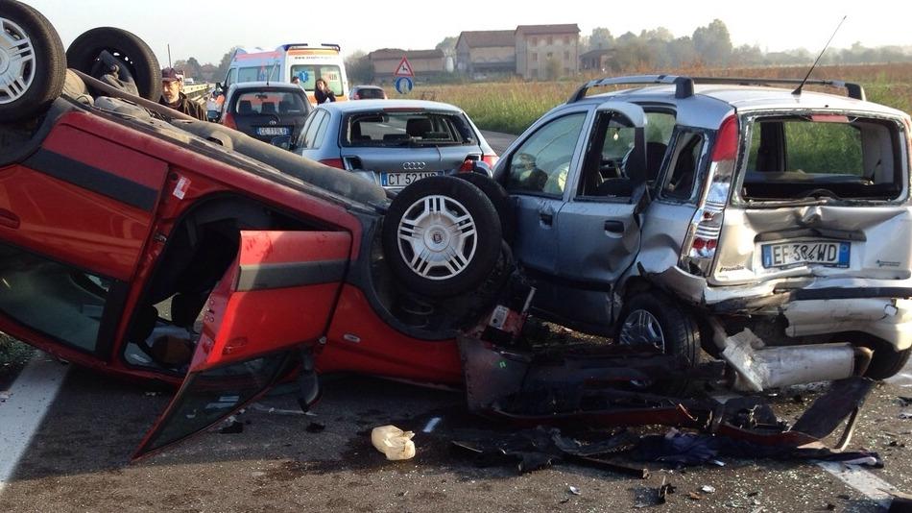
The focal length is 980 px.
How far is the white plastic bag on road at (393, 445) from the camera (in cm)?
479.3
